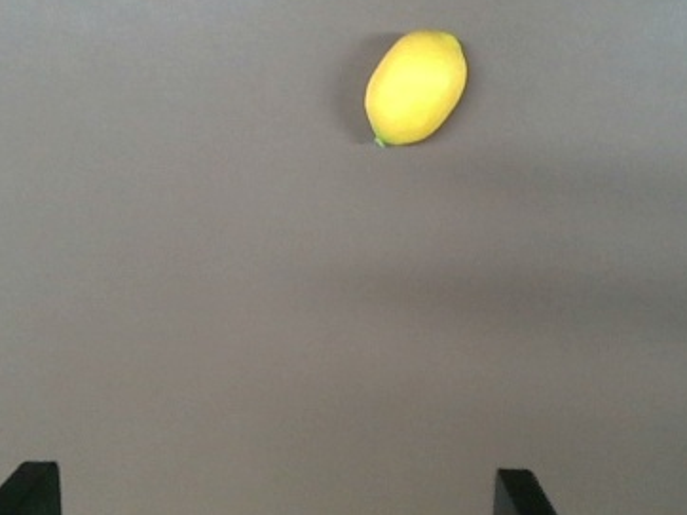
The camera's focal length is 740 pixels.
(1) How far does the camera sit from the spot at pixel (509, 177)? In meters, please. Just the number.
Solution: 0.588
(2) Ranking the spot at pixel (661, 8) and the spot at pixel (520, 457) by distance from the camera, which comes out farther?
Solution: spot at pixel (520, 457)
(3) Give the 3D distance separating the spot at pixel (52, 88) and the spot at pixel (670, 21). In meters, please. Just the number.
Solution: 0.479
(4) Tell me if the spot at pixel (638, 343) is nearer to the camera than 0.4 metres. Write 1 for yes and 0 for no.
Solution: 0
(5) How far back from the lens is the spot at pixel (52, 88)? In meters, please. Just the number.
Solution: 0.560
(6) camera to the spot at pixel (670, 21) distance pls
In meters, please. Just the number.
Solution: 0.557
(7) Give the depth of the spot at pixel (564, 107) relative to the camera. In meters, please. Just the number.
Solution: 0.574
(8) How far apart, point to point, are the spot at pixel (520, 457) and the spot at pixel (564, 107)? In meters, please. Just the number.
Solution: 0.304
